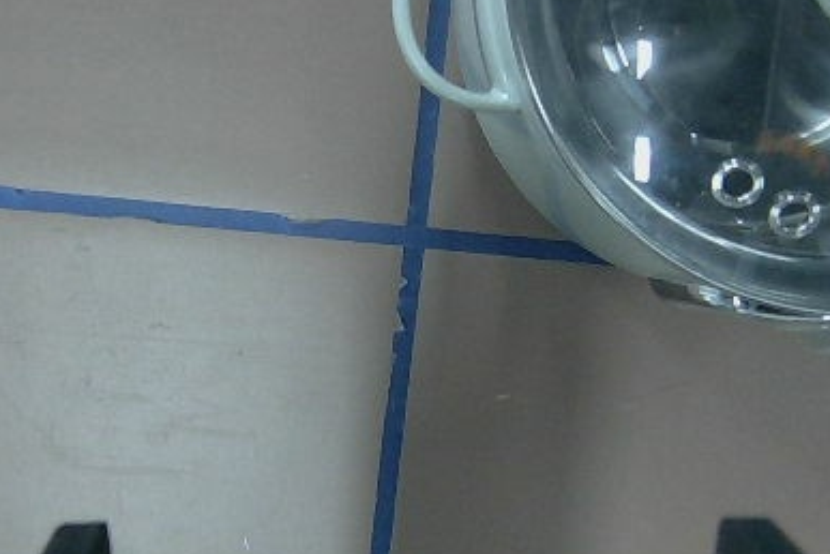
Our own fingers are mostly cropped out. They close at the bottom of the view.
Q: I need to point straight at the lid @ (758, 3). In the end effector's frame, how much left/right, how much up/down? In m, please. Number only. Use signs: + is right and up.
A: [0.151, 0.107]
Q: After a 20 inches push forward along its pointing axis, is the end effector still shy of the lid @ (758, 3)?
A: no
